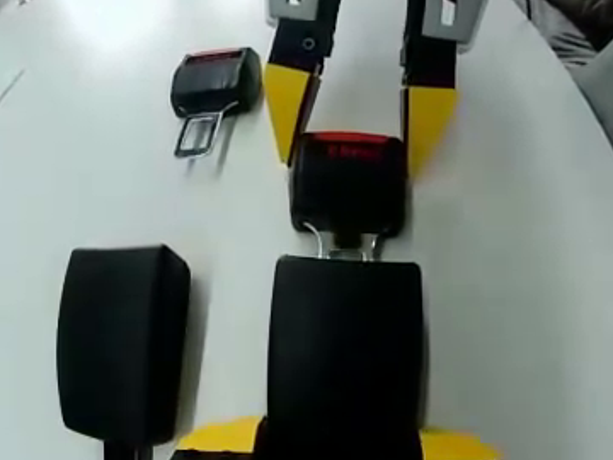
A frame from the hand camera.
From where the picture was taken, pixel 341,143 is about 15.3 cm away.
From where the picture was taken, pixel 273,247 is about 15.7 cm away.
From where the picture was taken, pixel 598,77 is about 20.9 cm away.
From where the picture was taken, pixel 283,273 is about 11.9 cm away.
From where the picture was taken, pixel 65,162 is about 19.2 cm away.
From where the picture was taken, pixel 343,178 is about 14.8 cm away.
